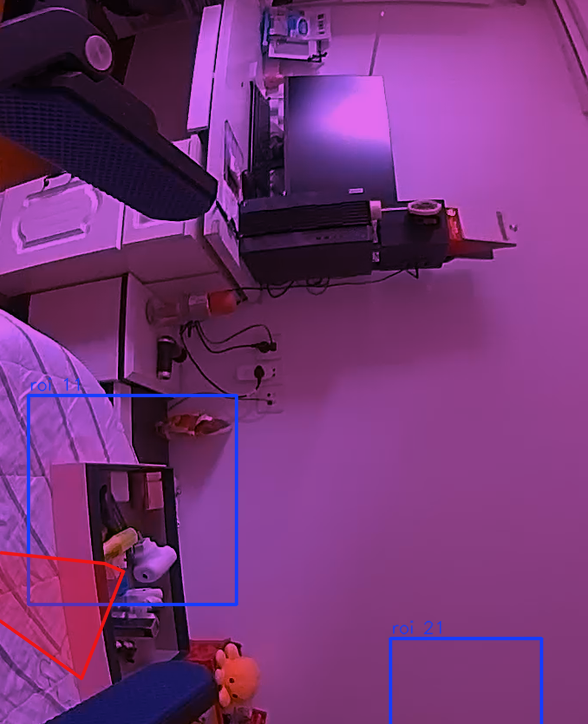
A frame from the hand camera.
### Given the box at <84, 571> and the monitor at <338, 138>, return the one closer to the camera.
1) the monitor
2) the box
2

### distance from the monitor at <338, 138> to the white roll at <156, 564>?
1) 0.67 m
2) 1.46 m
2

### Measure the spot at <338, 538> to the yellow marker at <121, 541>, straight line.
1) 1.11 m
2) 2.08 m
1

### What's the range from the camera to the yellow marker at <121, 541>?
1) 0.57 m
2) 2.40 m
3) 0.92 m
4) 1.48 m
1

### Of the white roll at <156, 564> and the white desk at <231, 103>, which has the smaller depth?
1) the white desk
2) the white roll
2

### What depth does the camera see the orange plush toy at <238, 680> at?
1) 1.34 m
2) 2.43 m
1

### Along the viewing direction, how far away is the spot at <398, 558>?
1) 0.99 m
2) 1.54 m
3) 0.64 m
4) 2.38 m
2

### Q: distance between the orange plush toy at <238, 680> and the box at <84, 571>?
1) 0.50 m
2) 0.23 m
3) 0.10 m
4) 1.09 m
4

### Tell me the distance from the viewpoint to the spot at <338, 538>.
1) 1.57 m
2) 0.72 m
1

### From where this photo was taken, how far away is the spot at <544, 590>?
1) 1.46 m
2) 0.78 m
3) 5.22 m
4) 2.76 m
1

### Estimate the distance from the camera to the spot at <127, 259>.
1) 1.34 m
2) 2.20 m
1

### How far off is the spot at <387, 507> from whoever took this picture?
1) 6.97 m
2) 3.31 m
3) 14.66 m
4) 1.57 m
4

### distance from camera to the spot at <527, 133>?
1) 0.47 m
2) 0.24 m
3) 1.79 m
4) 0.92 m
3

